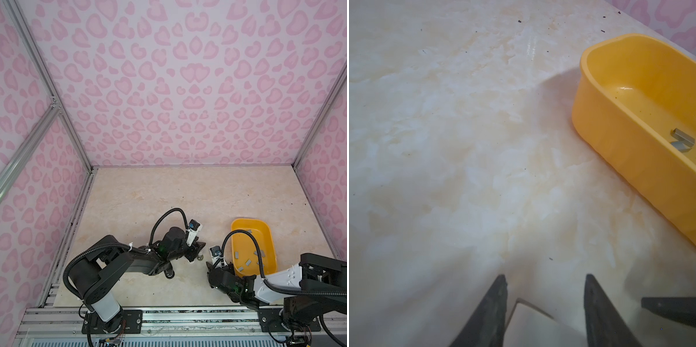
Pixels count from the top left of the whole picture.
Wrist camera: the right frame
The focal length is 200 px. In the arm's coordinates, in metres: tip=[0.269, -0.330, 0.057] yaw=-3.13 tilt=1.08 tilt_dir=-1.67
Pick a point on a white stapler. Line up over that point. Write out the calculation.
White stapler: pixel (535, 326)
Spot straight below the gripper: (527, 296)
Offset right in the image ≈ 0.005 m
Offset up in the image ≈ -0.016 m
Image right, in the arm's axes = (cos(yaw), sin(yaw)) = (cos(-3.13), sin(-3.13)) = (-1.000, -0.012)
Image up, in the arm's axes = (-sin(yaw), cos(yaw)) = (0.012, -1.000)
Move = offset right × image right + offset up × image up = 0.005 × (-1.000, -0.012) + (-0.016) × (0.012, -1.000) = (-0.005, 0.016) m
Goal = tip + move = (0.269, -0.330) + (-0.005, 0.016) = (0.264, -0.314) m
Length of the move = √((-0.005)² + 0.016²) = 0.017 m
Lined up before moving (within 0.02 m)? 0.017 < 0.02, so yes
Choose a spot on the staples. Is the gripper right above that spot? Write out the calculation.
Staples: pixel (683, 140)
Spot straight below the gripper: (527, 296)
Offset right in the image ≈ 0.190 m
Offset up in the image ≈ 0.159 m
Image right, in the arm's axes = (cos(yaw), sin(yaw)) = (cos(-3.13), sin(-3.13)) = (-1.000, -0.012)
Image up, in the arm's axes = (-sin(yaw), cos(yaw)) = (0.012, -1.000)
Move = offset right × image right + offset up × image up = 0.190 × (-1.000, -0.012) + 0.159 × (0.012, -1.000) = (-0.188, -0.161) m
Goal = tip + move = (0.269, -0.330) + (-0.188, -0.161) = (0.081, -0.491) m
Length of the move = √((-0.188)² + (-0.161)²) = 0.248 m
Lined up (within 0.02 m)? 0.248 ≥ 0.02, so no
